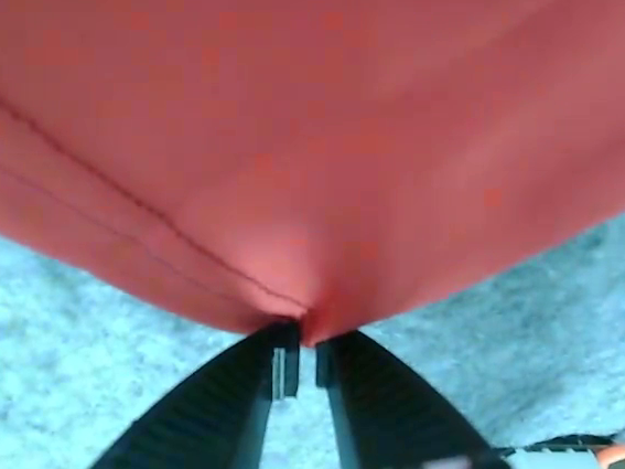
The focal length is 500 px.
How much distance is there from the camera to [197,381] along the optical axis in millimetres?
101

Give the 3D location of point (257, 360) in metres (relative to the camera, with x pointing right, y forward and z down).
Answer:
(-0.012, 0.109, 0.027)

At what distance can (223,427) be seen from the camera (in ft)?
0.29

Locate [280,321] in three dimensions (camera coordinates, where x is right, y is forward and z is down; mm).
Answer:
(-8, 126, 22)

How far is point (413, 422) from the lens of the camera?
88mm

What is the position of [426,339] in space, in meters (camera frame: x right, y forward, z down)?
(0.035, 0.155, 0.032)

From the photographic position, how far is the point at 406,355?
159 millimetres

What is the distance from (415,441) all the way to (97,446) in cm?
12.2

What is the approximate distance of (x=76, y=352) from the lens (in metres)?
0.13

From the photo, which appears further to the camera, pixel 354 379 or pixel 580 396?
pixel 580 396

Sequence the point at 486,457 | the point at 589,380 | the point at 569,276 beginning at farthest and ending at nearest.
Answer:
the point at 589,380 → the point at 569,276 → the point at 486,457

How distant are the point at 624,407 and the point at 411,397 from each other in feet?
0.62

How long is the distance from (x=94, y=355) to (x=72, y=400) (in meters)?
0.02

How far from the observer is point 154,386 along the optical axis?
144mm

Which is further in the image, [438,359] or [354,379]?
[438,359]

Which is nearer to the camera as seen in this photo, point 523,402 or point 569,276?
point 569,276

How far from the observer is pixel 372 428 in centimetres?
8.7

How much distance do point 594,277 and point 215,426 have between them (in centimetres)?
11.7

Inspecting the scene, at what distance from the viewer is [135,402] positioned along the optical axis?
148mm

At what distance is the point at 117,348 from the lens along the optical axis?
0.13m

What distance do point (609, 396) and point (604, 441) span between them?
1.70 inches

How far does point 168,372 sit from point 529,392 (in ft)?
0.46

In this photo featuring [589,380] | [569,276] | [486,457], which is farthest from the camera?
[589,380]
